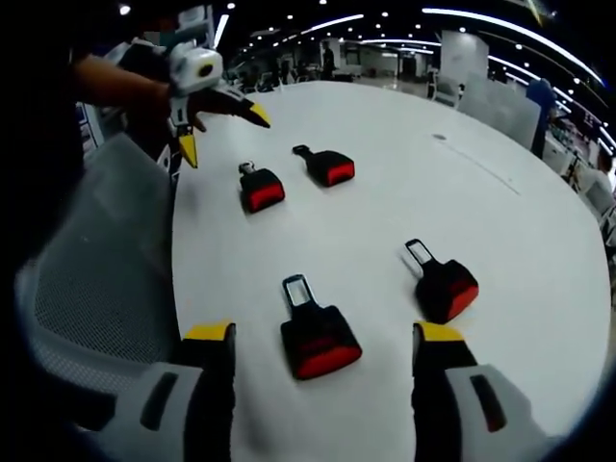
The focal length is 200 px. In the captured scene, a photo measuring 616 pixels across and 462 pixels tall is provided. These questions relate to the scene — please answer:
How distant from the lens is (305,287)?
17.6cm

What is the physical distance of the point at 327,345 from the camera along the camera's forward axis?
11.9 centimetres

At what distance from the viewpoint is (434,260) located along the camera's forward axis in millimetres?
165

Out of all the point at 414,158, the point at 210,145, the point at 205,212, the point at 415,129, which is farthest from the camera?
the point at 210,145

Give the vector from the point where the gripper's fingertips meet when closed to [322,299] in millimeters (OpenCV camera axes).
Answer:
(3, -6, 46)

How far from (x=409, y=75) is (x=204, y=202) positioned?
6.004 metres

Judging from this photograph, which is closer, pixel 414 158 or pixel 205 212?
pixel 205 212

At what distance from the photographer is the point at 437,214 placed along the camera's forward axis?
0.745 ft

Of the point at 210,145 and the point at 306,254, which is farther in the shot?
the point at 210,145

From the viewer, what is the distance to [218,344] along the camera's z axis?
80 mm

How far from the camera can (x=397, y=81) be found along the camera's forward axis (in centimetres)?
400.5

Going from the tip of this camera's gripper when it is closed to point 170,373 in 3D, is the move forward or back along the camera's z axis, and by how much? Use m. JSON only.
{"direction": "back", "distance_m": 0.076}

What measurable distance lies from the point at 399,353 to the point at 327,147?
0.358 metres

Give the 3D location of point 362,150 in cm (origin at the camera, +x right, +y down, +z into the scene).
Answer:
(8.9, -16.1, 35.2)

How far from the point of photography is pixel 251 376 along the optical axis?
0.128 meters

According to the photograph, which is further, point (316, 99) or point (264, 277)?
point (316, 99)

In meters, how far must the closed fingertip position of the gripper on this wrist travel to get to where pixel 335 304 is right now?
0.044

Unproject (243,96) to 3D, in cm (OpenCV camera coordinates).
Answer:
(-11.5, -22.2, 25.4)

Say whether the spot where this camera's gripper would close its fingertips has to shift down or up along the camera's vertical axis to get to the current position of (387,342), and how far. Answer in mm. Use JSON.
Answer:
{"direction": "down", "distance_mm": 23}

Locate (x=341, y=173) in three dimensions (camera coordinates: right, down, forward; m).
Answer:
(0.036, -0.085, 0.267)

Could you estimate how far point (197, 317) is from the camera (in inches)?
6.50

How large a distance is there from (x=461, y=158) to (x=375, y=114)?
32.2 centimetres

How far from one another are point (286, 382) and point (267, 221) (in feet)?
0.585

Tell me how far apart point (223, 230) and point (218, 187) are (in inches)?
4.60

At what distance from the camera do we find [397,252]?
0.196 meters

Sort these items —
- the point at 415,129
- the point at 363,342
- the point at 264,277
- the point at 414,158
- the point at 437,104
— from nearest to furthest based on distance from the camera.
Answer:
the point at 363,342, the point at 264,277, the point at 414,158, the point at 415,129, the point at 437,104

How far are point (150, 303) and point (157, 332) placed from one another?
3.6 cm
